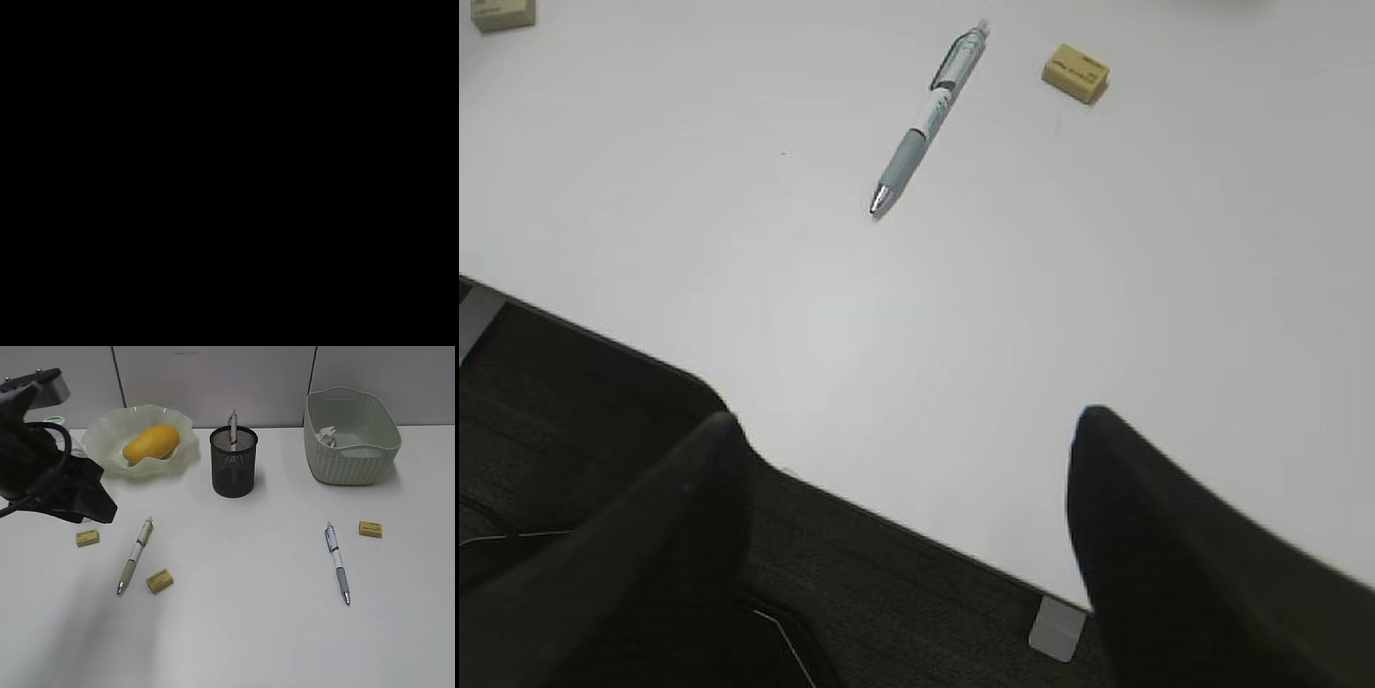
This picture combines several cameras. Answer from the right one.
As far as I can tell, the eraser at pixel (1074, 73) is 39.7 centimeters from the camera.
As far as I can tell, the blue-grip pen at pixel (927, 128) is 38.3 centimeters from the camera.
The left/right gap between the gripper fingers and the blue-grip pen at pixel (927, 128) measures 1.4 centimeters right.
For alignment with the eraser at pixel (1074, 73), the direction of travel is right.
The gripper's vertical error to the eraser at pixel (1074, 73), expressed in its own frame, is 3.3 centimeters up.
